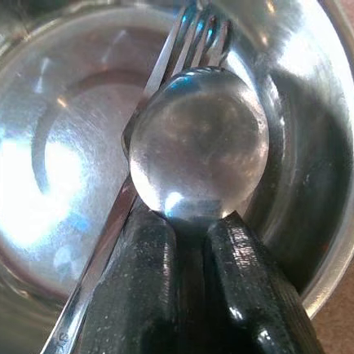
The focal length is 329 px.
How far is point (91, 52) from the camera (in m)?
0.138
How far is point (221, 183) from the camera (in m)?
0.078
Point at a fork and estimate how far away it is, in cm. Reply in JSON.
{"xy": [176, 49], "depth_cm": 12.6}
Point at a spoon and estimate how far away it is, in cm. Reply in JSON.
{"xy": [196, 147], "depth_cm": 7.9}
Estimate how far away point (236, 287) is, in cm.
6.1
